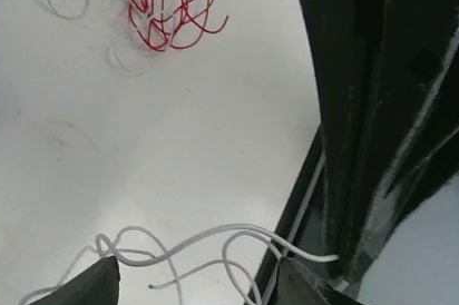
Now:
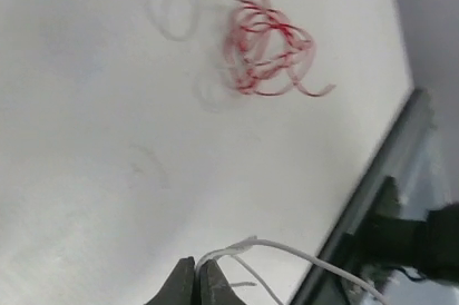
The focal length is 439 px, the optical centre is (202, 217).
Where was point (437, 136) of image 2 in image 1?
hidden
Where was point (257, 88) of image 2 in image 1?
[172, 43]
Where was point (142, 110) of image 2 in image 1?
[51, 89]
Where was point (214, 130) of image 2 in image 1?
[137, 93]
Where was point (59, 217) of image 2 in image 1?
out of view
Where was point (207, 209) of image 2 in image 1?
[149, 167]
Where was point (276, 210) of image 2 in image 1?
[231, 155]
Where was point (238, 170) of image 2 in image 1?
[175, 125]
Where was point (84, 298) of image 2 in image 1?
[36, 266]
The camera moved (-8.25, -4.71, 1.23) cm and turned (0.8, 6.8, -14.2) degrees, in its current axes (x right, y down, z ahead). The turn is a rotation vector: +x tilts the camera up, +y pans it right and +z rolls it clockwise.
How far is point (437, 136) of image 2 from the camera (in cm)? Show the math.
Match in image 1: hidden, so can't triangulate
Depth ≈ 77.1 cm
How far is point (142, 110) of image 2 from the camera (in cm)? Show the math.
Match in image 1: (51, 89)
Lens distortion: small
Corrected for the turn = (51, 89) rotated by (-0.8, -6.8, 14.2) degrees = (29, 49)
Shift in x = 29 − 142 = -113 px
Pixels from centre = 29 − 202 = -173 px
Depth = (focal length × move right − pixels from centre × move ahead) / shift = (439 × (-8.25) − (-173) × 1.23) / (-113) = (-3621.75 − (-212.79)) / (-113) = -3408.96 / (-113) = 30.2 cm
